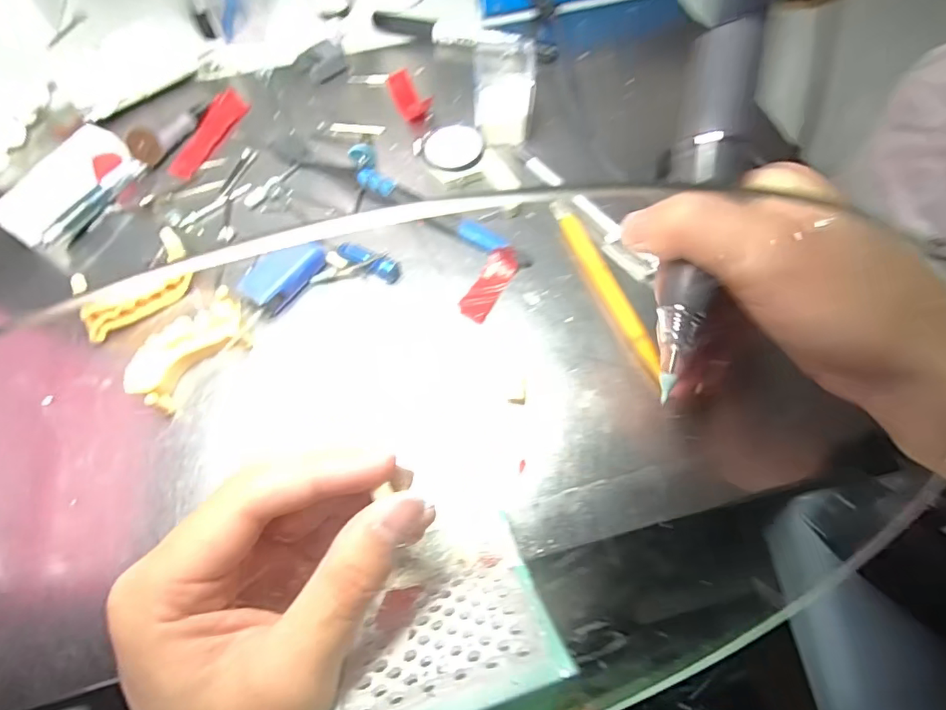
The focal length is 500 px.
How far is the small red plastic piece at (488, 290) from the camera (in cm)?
26.9
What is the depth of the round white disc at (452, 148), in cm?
31.0
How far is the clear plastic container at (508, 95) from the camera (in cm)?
31.3
